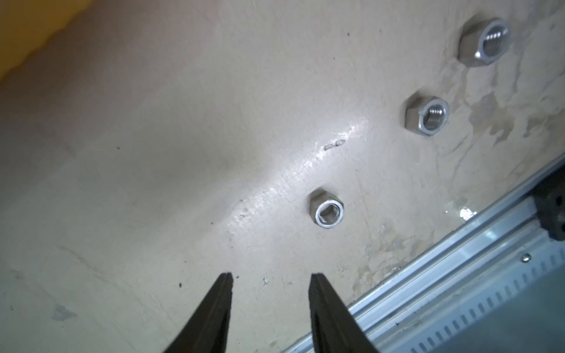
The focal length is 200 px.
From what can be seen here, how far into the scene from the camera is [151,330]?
6.75 inches

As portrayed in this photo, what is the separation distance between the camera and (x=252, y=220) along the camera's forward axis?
0.153m

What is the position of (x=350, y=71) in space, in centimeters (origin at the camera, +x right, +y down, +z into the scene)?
(5.0, -6.2, 13.1)

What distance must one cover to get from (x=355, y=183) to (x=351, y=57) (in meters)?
0.084

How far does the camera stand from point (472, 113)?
154 millimetres

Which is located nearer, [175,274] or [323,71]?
[323,71]

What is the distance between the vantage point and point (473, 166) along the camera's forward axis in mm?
170

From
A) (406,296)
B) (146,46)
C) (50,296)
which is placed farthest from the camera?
(406,296)

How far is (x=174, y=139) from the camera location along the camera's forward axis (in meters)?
0.127

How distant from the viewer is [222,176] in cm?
13.9

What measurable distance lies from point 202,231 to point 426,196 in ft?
0.622

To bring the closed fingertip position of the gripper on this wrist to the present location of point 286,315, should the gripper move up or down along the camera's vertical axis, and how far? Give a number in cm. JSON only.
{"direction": "down", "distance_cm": 7.8}

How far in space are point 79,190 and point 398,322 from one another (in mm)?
310

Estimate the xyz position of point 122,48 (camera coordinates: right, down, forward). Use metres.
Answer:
(-0.085, -0.064, 0.109)

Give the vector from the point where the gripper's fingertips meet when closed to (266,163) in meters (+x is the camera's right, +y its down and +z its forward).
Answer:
(-0.006, -0.056, 0.046)

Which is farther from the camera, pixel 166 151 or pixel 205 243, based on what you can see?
pixel 205 243

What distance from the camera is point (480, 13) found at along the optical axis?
0.132 metres

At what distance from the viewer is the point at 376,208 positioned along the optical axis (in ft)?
0.550

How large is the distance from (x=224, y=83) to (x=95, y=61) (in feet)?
0.231

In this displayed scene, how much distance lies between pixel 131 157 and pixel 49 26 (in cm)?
7.0

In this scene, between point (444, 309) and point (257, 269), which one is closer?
point (257, 269)

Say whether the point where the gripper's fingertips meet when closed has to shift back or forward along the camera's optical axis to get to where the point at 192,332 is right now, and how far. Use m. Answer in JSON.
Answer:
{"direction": "back", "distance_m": 0.034}

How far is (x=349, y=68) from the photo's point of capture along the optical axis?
0.130m

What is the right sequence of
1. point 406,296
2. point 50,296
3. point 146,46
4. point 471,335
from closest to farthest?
point 146,46 → point 50,296 → point 406,296 → point 471,335

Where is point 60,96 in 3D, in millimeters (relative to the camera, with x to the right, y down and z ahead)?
(-122, -41, 112)

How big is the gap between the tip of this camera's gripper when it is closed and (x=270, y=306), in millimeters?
110

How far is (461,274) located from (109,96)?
33.9cm
